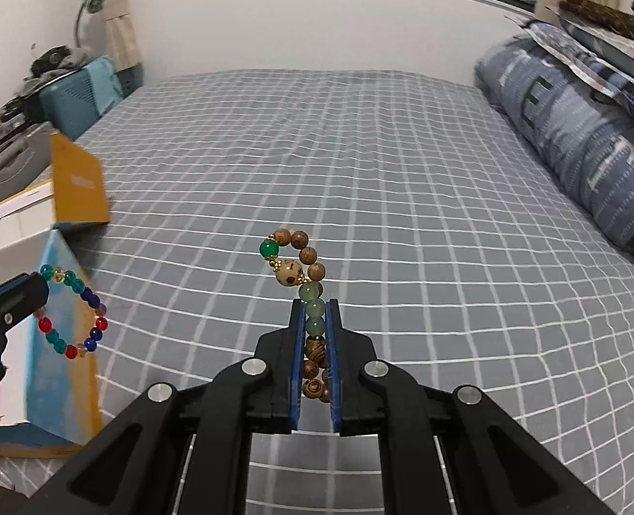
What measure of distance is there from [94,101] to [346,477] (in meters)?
1.34

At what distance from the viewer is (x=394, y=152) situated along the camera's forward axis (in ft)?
2.10

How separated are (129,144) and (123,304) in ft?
2.00

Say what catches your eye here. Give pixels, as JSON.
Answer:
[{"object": "glass bracelet", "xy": [72, 316]}, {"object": "wooden bracelet", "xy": [297, 267]}]

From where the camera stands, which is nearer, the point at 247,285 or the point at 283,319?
the point at 283,319

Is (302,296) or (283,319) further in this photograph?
(283,319)

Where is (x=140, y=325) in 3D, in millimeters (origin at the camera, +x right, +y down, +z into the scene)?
(-208, 84, 307)

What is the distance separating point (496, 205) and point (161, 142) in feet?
2.69

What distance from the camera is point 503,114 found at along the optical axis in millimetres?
790

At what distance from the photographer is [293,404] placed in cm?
6.5

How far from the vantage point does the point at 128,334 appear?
0.973 feet

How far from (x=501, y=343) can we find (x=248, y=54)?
120.6 centimetres

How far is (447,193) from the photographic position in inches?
20.61

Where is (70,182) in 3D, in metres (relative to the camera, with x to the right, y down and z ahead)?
(-0.337, -0.094, 0.298)

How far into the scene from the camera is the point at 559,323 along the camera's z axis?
294 millimetres

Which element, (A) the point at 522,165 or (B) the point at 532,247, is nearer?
(B) the point at 532,247

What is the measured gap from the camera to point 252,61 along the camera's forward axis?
0.97 m

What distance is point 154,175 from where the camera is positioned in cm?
57.4
